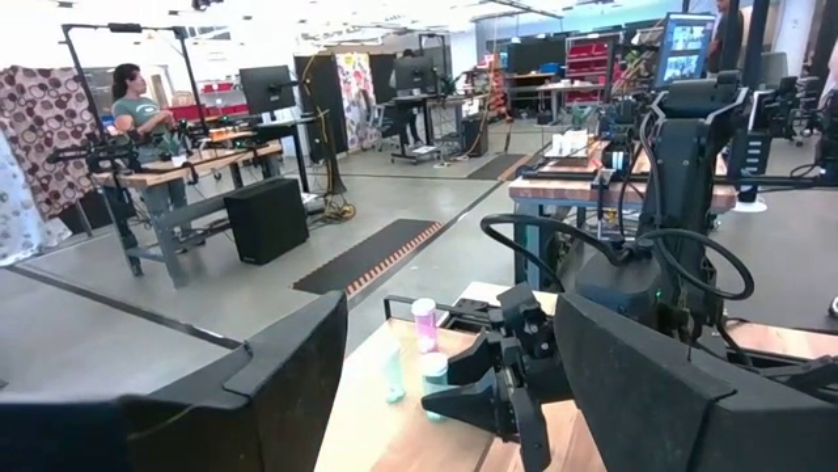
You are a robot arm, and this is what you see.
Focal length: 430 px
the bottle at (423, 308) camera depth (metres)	0.480
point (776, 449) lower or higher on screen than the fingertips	lower
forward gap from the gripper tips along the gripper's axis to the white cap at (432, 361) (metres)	0.233
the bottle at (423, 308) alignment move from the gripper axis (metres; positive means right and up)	-0.009, -0.182
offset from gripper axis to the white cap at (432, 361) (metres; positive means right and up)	-0.001, -0.183
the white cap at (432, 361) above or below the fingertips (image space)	below
